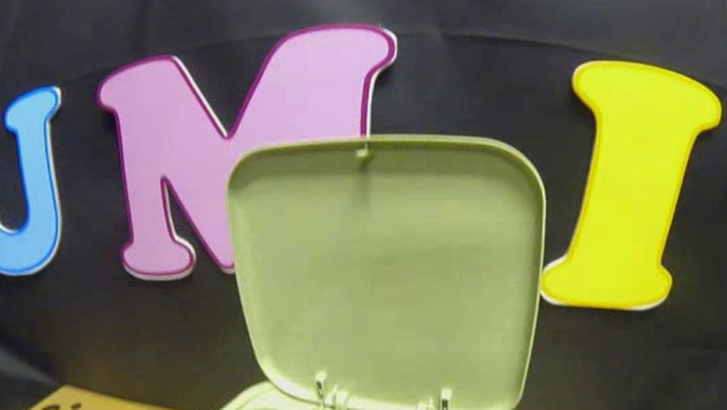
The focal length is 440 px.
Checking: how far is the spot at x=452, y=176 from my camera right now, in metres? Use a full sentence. From where the picture was taken, the spot at x=452, y=176 is about 0.224 metres away.
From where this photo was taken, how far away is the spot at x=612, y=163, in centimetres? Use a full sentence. The camera is separated from the spot at x=612, y=163 by 36.9 centimetres.
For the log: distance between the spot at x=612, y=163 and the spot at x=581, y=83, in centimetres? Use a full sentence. The segment joining the spot at x=612, y=163 and the spot at x=581, y=83 has a length of 9.3 centimetres.
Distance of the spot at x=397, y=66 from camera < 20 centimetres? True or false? false
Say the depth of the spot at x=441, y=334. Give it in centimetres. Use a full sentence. In this image, the depth of the spot at x=441, y=334 is roughly 24.4 centimetres.
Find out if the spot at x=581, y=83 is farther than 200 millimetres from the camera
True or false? true
